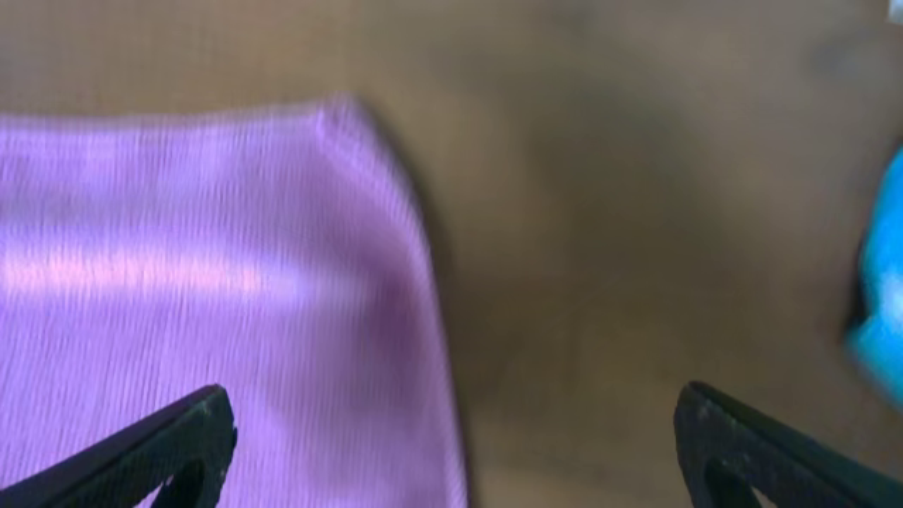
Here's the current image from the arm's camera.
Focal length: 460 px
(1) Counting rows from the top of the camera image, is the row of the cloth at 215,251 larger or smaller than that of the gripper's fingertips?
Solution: smaller
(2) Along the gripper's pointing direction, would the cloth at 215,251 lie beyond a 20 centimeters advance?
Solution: no
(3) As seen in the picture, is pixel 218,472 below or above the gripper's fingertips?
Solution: below
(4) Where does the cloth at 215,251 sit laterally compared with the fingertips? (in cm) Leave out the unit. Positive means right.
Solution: -8.1
